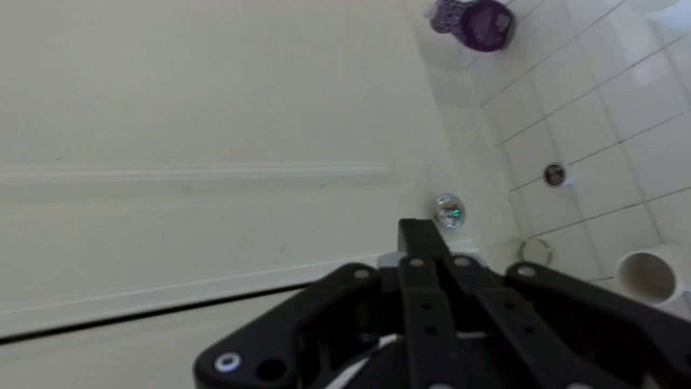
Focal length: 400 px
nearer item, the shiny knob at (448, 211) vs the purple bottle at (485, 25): the shiny knob
